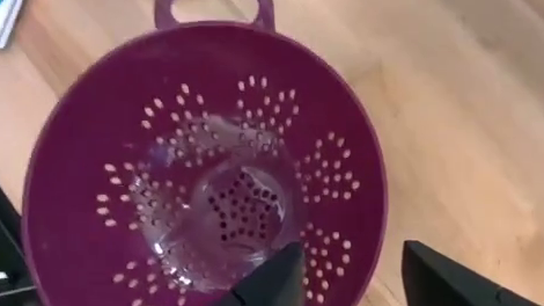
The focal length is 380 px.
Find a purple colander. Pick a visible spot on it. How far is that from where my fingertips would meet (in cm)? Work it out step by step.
Where the fingertips would meet: pixel (362, 263), depth ≈ 10.9 cm
Purple colander: pixel (205, 164), depth ≈ 21.4 cm
Forward = object depth − fingertip depth = 21.4 − 10.9 = 10.5 cm
Right of the fingertips ≈ -7.9 cm
Down from the fingertips ≈ -3.8 cm
Distance = √(forward² + right² + down²) = √(10.5² + (-7.9)² + (-3.8)²) = 13.7 cm
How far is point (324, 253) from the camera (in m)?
0.205
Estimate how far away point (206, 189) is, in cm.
21.6
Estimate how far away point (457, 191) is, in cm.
21.2
